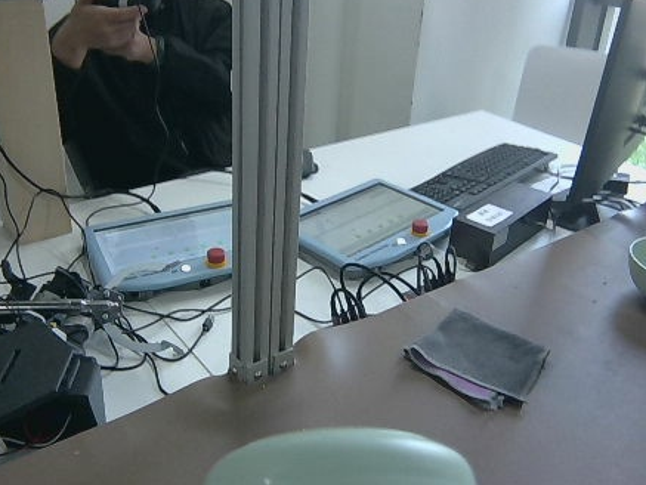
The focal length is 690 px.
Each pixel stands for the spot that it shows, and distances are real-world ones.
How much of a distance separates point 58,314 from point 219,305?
230 mm

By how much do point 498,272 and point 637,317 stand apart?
0.179 m

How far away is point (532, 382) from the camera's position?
758 mm

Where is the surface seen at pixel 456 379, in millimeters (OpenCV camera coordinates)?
(142, 147, 751)

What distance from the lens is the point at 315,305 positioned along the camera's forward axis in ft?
3.356

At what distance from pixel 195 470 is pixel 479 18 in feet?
7.696

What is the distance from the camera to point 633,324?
87.8 cm

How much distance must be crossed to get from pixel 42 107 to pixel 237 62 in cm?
61.1

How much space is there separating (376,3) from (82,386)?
6.931 feet

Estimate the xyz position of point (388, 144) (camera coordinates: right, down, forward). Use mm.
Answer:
(153, -233, 1629)

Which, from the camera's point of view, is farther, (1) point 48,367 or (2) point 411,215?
(2) point 411,215

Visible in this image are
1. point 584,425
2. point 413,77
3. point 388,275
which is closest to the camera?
point 584,425

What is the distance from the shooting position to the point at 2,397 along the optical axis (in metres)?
0.656

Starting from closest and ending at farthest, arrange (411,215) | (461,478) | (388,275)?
(461,478) → (388,275) → (411,215)

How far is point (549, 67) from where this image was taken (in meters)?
2.448

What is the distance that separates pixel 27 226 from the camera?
1.127 meters

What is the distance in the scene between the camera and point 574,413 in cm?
72.6

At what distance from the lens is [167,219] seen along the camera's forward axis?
3.899ft

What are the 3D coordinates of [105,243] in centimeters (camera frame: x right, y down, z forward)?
(-35.4, 0.1, 110.8)

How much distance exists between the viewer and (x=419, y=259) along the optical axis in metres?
1.088

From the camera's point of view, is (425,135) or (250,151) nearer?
(250,151)

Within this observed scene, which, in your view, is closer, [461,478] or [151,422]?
[461,478]

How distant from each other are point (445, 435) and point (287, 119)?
0.343 meters
